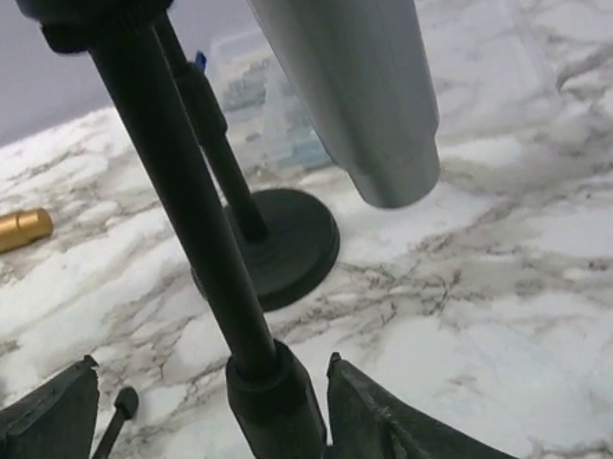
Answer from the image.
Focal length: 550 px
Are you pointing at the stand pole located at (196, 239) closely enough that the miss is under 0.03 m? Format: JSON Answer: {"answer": false}
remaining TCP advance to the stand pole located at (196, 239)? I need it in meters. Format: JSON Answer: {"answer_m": 0.007}
